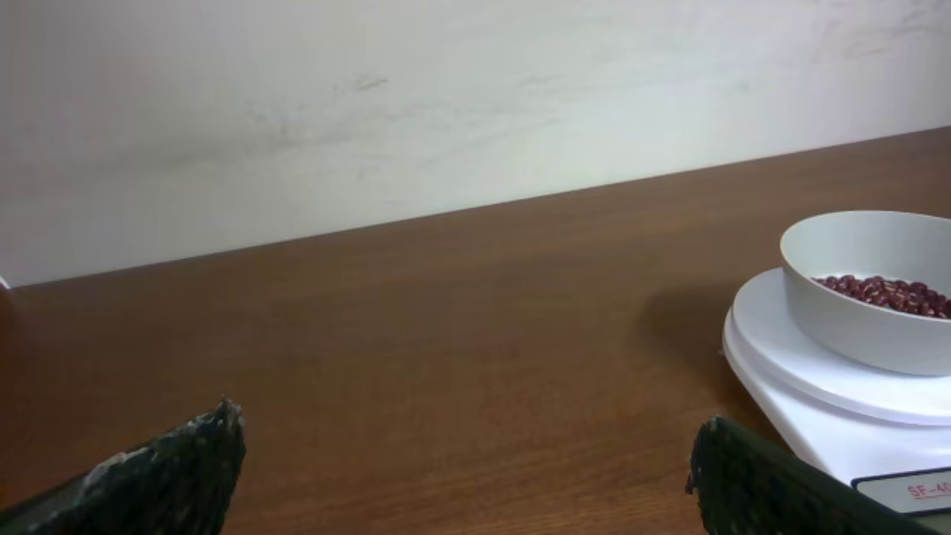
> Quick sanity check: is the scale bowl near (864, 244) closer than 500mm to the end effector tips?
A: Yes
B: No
A: Yes
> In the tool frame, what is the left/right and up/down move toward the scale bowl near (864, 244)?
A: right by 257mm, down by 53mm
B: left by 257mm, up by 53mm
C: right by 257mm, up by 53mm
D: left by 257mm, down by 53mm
A: right by 257mm, down by 53mm
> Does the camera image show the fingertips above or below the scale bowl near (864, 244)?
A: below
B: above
A: below
